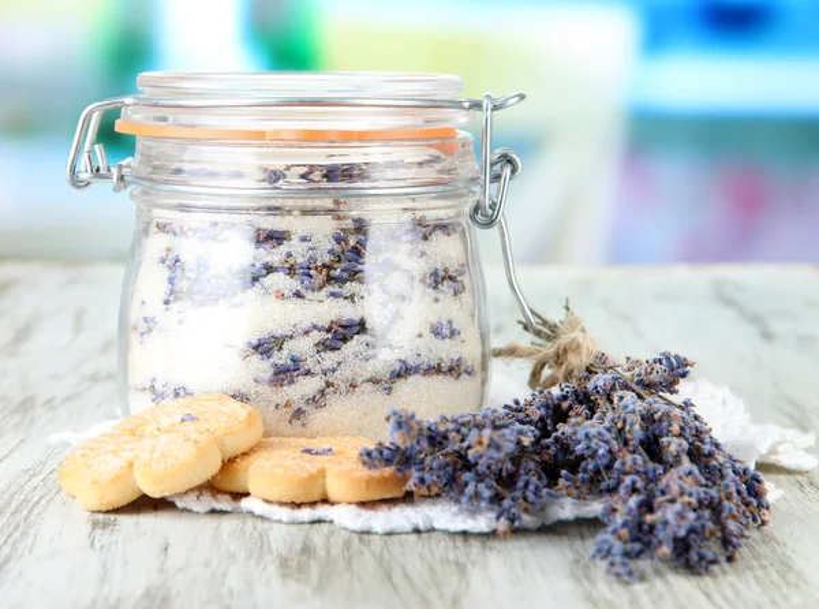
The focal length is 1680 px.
Between the glass jar near x=302, y=245 and the orange rubber gasket near x=277, y=133, what's the distance?

around 3.2 cm

Range to the glass jar lid?

around 46.3 cm

the depth at the white lace cloth?

around 43.9 cm

Work out how far the orange rubber gasket is from the camera's viewpoint.

around 46.3 cm

Give me the range from the camera to the bundle of dried lavender.

around 43.1 cm

Give me the depth of the shortbread cookie near x=159, y=452.

around 43.8 cm

